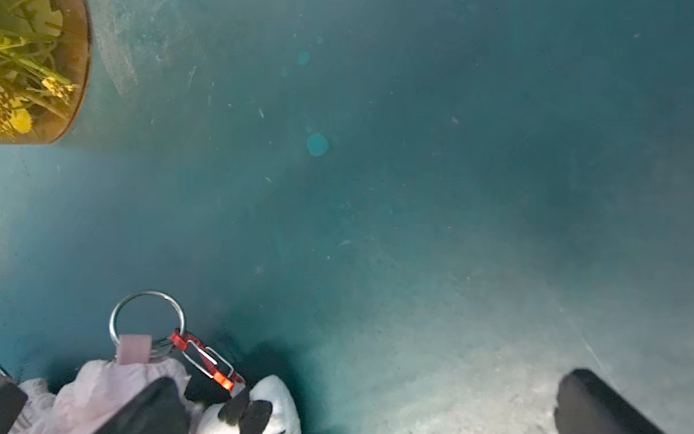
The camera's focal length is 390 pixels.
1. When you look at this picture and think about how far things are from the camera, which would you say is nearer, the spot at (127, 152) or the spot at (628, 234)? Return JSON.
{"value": "spot at (628, 234)"}
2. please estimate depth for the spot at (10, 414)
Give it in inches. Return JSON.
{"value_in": 8.7}
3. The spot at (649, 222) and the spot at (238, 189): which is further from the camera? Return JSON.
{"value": "spot at (238, 189)"}
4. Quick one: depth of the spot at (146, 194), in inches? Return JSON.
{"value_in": 11.3}
